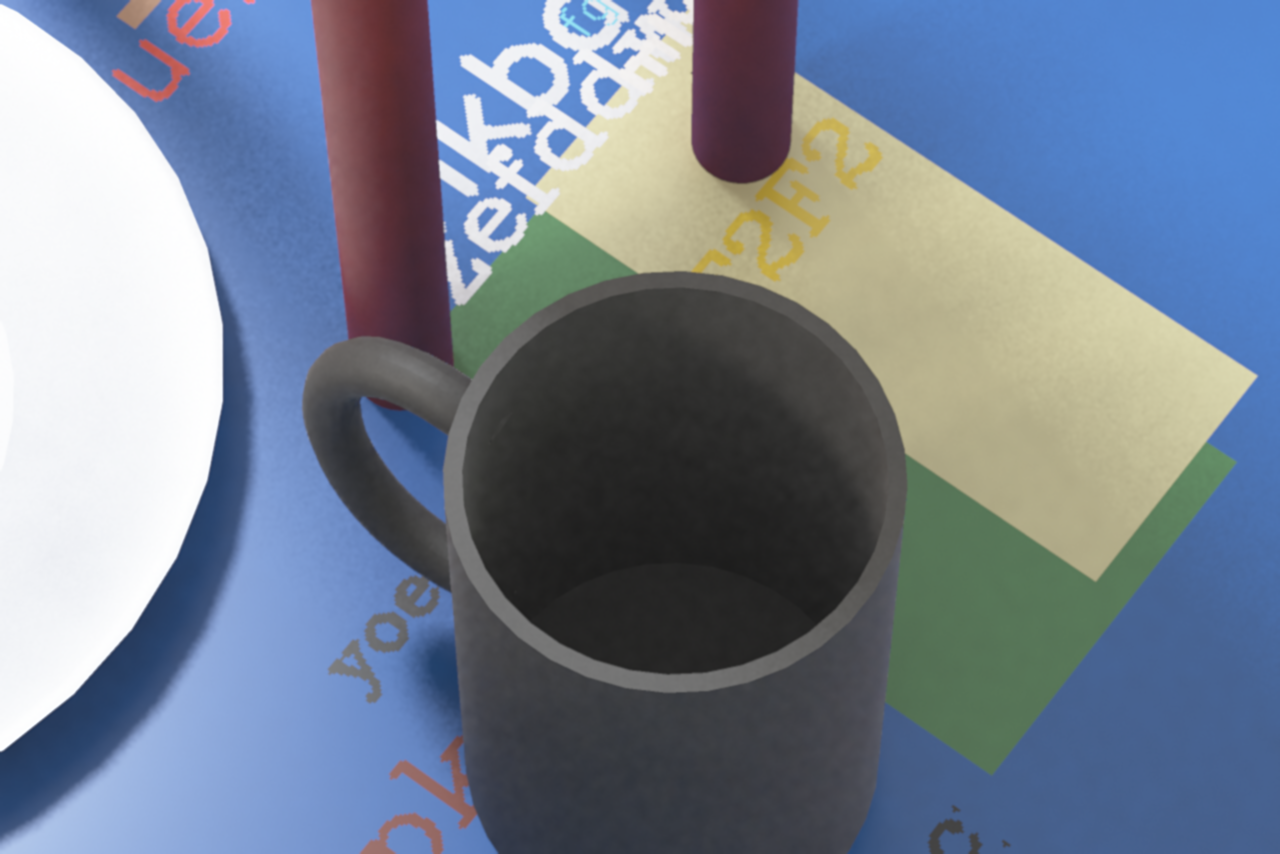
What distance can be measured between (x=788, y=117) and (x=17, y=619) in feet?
0.555

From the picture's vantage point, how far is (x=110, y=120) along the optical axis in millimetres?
1000

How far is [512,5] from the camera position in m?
1.028

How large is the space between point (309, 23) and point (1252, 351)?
7.39 inches

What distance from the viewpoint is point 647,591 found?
972 millimetres

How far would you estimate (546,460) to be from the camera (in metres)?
0.917

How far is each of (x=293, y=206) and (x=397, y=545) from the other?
9.1 centimetres

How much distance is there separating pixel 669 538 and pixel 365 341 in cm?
9.3

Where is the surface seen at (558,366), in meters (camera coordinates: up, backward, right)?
(0.010, -0.889, -0.013)

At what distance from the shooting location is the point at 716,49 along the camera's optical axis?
0.969m

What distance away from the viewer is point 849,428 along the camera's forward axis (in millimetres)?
887

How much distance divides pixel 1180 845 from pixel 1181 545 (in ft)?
0.190

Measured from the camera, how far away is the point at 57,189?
998 millimetres

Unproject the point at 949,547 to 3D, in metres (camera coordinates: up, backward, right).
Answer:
(-0.022, -0.980, 0.056)

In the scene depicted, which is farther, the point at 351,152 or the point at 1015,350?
the point at 1015,350

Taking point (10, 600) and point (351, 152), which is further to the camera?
point (10, 600)

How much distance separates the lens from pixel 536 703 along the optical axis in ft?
2.852

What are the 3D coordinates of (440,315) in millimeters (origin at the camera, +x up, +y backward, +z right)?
(20, -967, -35)

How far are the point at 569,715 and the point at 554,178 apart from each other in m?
0.174

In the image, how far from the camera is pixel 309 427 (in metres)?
0.922
